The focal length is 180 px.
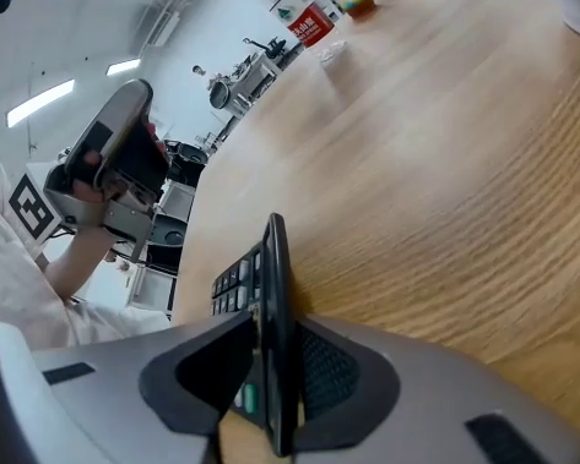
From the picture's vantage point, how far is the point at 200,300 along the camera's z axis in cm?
22.8

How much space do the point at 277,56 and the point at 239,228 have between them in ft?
16.233

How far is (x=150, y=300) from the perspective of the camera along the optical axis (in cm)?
194.0

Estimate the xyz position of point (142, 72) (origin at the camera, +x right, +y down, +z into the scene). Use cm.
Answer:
(-330.8, -368.2, 261.7)

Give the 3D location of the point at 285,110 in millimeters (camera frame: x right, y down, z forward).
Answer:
(-5, -199, 270)

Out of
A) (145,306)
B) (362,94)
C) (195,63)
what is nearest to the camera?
(362,94)

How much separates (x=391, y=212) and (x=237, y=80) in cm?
244.3

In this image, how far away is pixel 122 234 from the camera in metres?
0.141

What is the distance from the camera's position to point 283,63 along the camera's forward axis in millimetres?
3204

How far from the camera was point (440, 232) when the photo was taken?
80 millimetres

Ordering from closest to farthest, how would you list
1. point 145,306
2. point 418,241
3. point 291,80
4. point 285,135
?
1. point 418,241
2. point 285,135
3. point 291,80
4. point 145,306

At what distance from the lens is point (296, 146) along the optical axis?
202 mm

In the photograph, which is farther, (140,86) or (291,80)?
(291,80)

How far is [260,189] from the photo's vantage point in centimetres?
22.3

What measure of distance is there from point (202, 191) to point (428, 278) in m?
0.491

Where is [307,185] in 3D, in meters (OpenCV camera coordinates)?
(0.016, -0.042, 0.163)

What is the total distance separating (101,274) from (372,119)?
2907 millimetres

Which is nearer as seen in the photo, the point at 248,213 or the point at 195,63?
the point at 248,213

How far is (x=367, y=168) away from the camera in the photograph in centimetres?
12.4

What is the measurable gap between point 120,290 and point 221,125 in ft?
13.433

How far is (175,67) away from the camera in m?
2.821

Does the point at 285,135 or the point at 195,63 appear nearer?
the point at 285,135

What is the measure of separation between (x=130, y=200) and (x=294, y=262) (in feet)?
0.540
